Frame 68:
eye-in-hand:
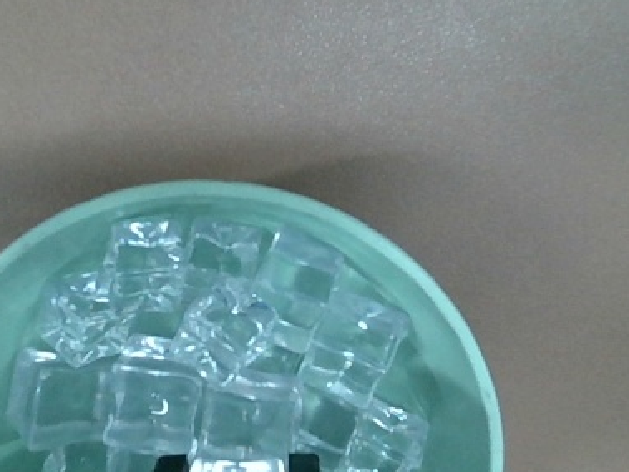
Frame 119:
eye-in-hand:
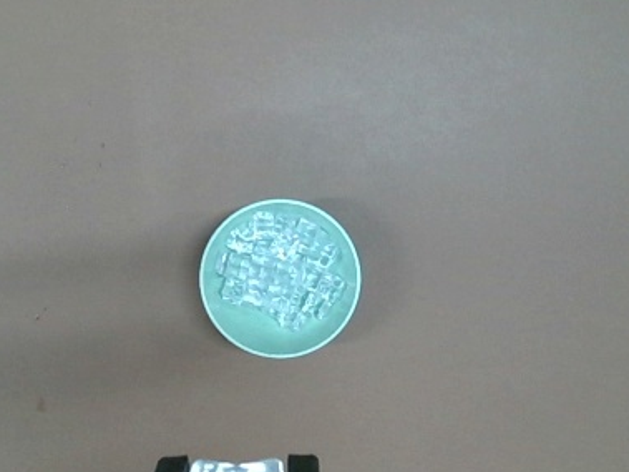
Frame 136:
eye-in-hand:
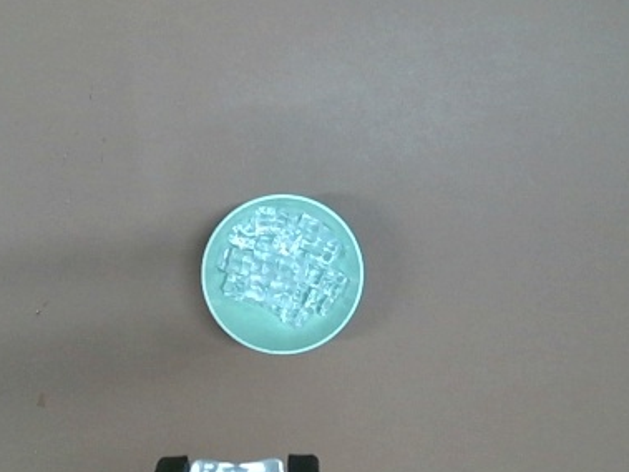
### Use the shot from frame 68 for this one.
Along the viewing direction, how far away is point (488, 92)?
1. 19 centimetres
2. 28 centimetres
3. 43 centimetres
1. 19 centimetres

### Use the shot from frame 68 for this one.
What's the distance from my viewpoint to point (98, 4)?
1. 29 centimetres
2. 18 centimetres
2. 18 centimetres

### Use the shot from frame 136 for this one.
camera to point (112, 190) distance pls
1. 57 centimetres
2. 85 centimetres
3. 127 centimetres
1. 57 centimetres

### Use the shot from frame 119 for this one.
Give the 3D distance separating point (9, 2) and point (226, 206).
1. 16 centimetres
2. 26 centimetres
2. 26 centimetres

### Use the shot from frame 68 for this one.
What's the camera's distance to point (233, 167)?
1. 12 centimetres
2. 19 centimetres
2. 19 centimetres

